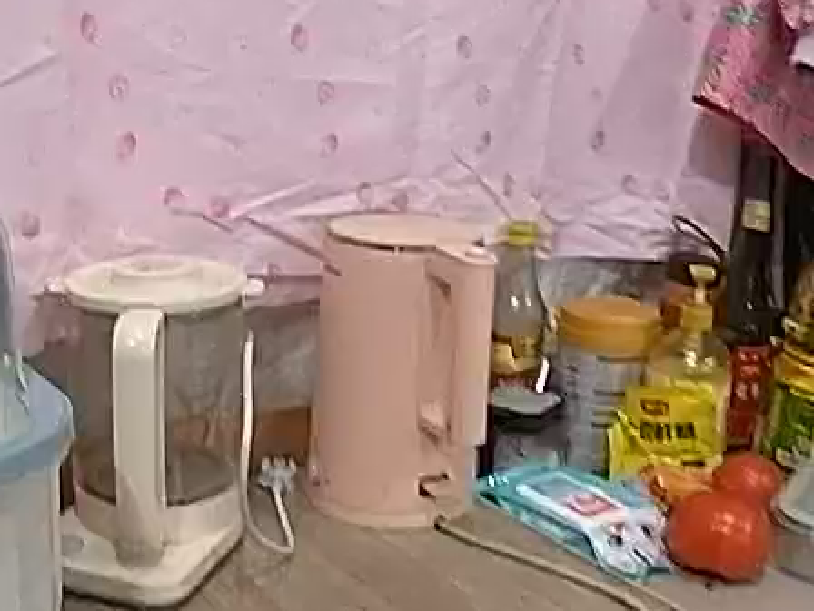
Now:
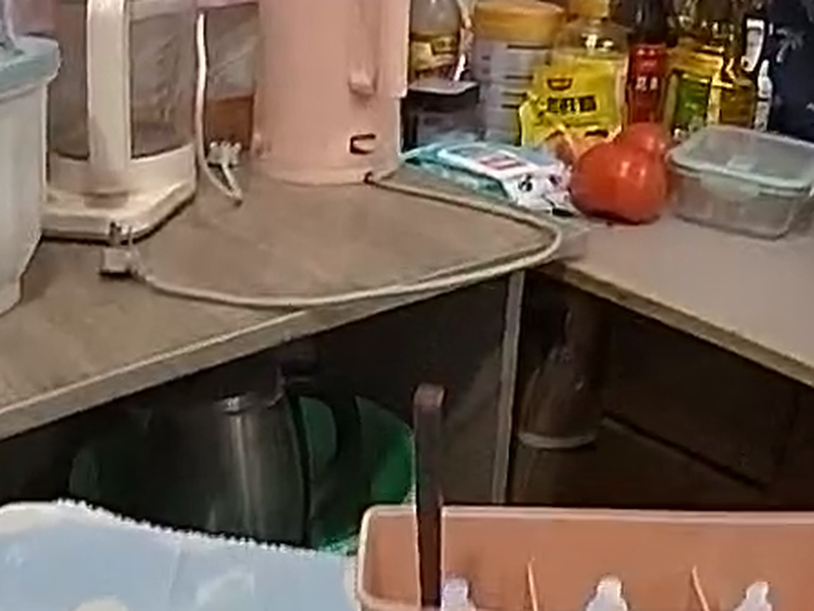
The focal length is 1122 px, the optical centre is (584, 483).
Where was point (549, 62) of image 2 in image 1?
[644, 381]
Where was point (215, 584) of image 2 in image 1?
out of view
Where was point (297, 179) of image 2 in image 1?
[357, 521]
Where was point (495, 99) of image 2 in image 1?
[582, 416]
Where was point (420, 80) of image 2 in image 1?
[499, 396]
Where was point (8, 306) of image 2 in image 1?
out of view
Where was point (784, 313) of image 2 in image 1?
out of view
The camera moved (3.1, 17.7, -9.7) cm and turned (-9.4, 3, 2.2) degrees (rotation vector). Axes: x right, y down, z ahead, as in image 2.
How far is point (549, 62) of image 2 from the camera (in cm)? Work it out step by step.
Same point in image 1: (644, 381)
Lens distortion: too large to triangulate
Depth ≈ 114.7 cm
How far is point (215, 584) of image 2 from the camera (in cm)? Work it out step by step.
Same point in image 1: out of view, so can't triangulate
Depth ≈ 55.6 cm
